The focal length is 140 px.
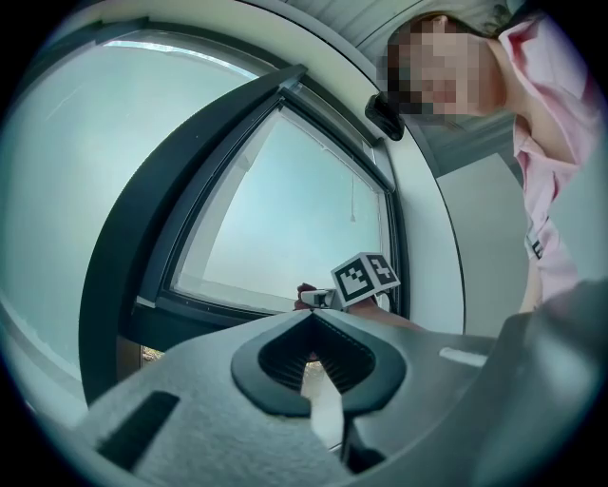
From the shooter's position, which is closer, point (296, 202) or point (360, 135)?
point (296, 202)

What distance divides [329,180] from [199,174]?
47.3 cm

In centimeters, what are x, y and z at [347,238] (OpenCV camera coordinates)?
(15.5, -1.1, 54.7)

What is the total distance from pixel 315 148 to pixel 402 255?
26.24 inches

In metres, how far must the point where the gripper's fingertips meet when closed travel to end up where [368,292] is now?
0.116

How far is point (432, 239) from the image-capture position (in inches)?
22.84

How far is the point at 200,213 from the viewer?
0.273 m

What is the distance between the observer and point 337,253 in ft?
1.639

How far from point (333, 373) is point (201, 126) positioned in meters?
0.438

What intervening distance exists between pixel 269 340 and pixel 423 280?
2.530ft

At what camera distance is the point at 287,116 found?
1.635 ft

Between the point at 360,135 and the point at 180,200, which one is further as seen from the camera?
the point at 360,135

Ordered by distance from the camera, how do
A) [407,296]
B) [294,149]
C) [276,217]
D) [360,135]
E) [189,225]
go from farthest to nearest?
[360,135]
[407,296]
[294,149]
[276,217]
[189,225]

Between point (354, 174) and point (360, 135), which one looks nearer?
point (354, 174)

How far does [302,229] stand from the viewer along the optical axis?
0.440 metres

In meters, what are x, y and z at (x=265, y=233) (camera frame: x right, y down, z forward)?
(-0.112, -0.021, 0.374)

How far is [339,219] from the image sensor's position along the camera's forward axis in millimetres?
545

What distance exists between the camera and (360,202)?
0.666m

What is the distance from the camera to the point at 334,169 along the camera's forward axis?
61.0 centimetres

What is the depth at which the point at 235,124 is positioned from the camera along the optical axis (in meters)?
0.283

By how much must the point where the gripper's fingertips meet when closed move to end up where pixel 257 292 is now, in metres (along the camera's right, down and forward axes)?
(-0.130, 0.073, 0.221)

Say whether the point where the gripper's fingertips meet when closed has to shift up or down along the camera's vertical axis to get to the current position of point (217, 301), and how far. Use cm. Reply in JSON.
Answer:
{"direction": "down", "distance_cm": 7.8}

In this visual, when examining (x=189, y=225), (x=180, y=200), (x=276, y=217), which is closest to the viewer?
(x=180, y=200)

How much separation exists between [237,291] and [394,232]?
75.9 centimetres

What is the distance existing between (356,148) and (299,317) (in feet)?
2.594

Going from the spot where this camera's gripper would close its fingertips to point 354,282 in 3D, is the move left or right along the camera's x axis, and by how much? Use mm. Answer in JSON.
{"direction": "right", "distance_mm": 64}

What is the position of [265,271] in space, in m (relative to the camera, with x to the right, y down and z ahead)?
(-0.107, 0.077, 0.353)
